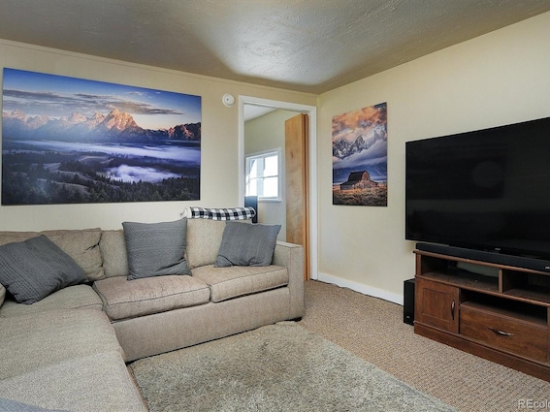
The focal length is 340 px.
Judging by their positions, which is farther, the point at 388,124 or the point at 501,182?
the point at 388,124

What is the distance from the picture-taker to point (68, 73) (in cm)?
300

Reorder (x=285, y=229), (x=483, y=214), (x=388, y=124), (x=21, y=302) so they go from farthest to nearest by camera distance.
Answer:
1. (x=285, y=229)
2. (x=388, y=124)
3. (x=483, y=214)
4. (x=21, y=302)

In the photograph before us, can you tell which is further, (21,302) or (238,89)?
(238,89)

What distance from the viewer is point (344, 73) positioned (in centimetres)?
363

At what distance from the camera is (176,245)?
9.29 ft

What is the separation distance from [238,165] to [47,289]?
228 centimetres

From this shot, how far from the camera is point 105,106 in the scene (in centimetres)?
315

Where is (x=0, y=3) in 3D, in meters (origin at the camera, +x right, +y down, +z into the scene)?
(-1.81, -1.34, 2.21)

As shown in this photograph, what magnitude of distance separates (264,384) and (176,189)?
2184 mm

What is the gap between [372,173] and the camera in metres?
3.73

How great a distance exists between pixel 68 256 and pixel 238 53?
2.20m

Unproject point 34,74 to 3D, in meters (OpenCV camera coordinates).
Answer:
(-2.05, -1.12, 2.86)

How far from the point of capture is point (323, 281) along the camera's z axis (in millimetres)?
4411

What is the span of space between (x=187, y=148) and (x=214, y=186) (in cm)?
51

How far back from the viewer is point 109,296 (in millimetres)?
2224

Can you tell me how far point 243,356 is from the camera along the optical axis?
2331 mm

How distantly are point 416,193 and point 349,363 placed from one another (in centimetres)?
152

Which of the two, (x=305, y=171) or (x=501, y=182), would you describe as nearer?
(x=501, y=182)

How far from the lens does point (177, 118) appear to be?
353 centimetres

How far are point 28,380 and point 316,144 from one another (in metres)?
3.87

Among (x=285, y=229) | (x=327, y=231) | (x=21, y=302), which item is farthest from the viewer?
(x=285, y=229)

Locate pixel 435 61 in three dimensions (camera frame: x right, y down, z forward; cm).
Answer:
(145, -131, 310)
